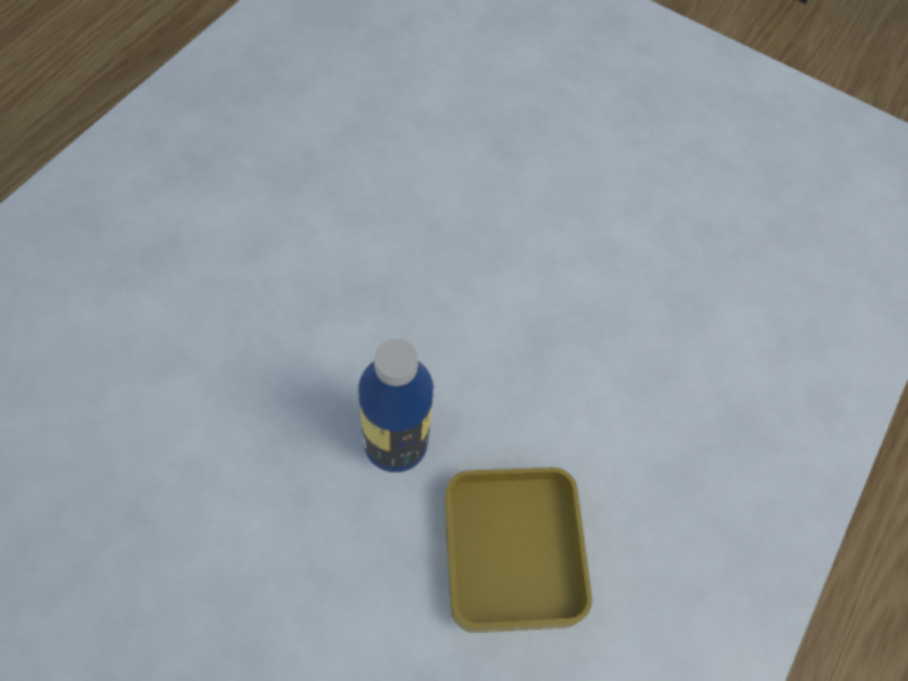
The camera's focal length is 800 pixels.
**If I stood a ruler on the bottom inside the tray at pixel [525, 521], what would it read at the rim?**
About 0.02 meters

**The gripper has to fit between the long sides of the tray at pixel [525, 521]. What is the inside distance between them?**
About 0.10 meters

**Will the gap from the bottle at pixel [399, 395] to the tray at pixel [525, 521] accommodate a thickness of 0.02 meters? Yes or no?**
Yes

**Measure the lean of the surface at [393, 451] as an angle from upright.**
About 0 deg

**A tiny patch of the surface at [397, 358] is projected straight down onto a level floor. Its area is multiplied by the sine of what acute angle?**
About 90 deg

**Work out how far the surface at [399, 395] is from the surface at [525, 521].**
About 0.18 meters

